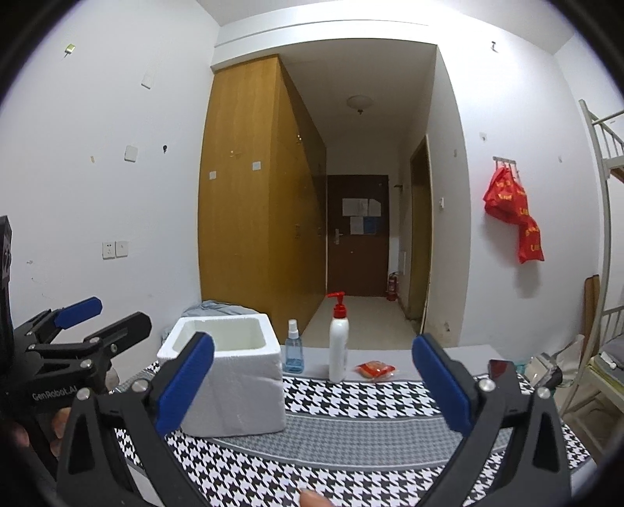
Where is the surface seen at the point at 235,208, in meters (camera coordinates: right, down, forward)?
(-0.539, -0.393, 1.574)

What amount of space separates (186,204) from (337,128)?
253.6 centimetres

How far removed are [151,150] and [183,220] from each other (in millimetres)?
562

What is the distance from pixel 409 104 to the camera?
211.4 cm

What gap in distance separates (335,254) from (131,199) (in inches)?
131.89

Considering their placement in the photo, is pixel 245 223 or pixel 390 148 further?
pixel 390 148

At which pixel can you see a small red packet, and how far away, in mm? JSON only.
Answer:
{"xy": [375, 369], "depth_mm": 489}

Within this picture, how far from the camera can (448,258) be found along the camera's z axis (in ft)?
5.20

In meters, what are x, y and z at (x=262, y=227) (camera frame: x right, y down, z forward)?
(-0.335, -0.247, 1.551)

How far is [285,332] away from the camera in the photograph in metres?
1.95

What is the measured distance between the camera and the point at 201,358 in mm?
96

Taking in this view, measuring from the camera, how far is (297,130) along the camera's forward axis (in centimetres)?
204.8

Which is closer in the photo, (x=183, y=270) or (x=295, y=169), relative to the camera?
(x=183, y=270)

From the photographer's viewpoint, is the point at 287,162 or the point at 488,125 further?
the point at 287,162

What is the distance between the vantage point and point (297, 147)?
2101 millimetres

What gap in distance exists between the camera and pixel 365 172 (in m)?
3.78

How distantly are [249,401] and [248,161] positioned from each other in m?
1.56

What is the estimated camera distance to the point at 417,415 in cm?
34.5
